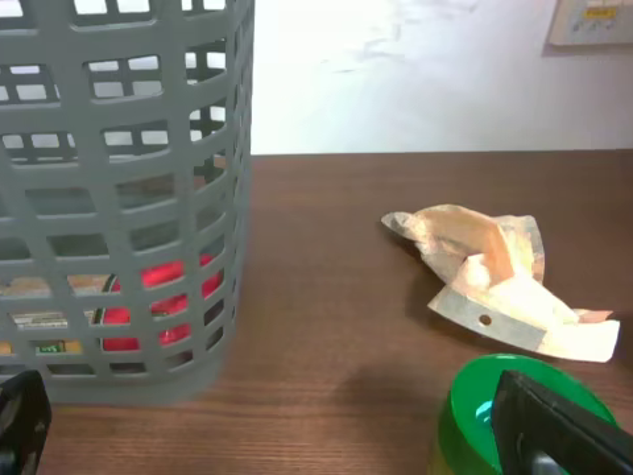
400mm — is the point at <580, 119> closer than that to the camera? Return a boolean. False
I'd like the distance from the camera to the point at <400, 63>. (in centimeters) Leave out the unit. 55.1
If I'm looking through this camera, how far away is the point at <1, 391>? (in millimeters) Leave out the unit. 71
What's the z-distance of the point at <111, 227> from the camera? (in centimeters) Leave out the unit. 16.8
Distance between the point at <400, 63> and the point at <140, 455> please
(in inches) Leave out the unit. 20.1
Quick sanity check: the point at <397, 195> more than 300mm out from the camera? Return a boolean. True
